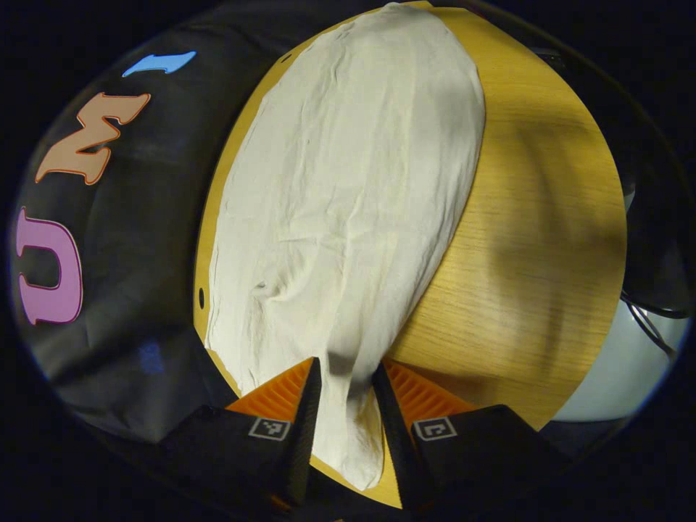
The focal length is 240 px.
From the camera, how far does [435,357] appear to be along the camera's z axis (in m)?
0.11

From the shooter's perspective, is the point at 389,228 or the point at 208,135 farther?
the point at 208,135

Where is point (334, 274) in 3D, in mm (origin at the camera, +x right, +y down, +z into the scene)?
(-10, 11, 166)

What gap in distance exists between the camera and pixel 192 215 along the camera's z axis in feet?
1.62

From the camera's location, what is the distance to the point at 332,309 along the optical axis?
16.4 centimetres

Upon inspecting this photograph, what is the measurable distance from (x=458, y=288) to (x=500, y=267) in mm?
25

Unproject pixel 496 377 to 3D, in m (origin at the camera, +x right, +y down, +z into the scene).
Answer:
(0.077, 0.068, 0.088)

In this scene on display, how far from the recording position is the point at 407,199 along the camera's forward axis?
12.7 cm

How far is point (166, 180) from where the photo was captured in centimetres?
40.7

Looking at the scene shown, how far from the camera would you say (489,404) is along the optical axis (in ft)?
0.28

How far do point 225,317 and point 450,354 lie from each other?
33.8cm

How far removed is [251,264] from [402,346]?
20.1cm

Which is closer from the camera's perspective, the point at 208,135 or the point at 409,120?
the point at 409,120

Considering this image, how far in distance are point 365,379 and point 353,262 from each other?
0.09m

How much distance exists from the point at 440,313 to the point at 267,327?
178 millimetres

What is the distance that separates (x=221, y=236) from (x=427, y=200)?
1.176 ft

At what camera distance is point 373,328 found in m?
0.13

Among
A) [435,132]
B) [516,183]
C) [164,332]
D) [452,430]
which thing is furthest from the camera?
[164,332]

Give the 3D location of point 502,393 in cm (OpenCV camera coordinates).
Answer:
(8.1, 7.9, 8.3)

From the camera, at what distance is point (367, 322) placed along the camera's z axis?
0.14m

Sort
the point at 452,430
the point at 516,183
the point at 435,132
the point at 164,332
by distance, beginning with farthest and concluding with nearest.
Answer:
the point at 164,332 > the point at 435,132 > the point at 516,183 > the point at 452,430

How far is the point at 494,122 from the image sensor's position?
0.09 metres
